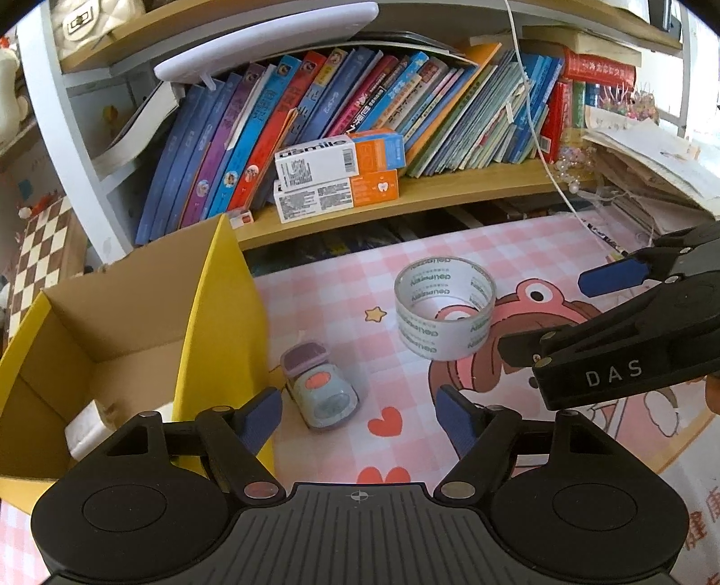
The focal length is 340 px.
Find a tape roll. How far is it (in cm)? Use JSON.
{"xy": [433, 287], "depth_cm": 31.0}
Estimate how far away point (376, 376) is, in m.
0.261
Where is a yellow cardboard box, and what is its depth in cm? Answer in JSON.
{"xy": [171, 323], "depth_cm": 30.0}
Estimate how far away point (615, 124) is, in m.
0.372
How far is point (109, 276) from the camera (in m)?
0.248
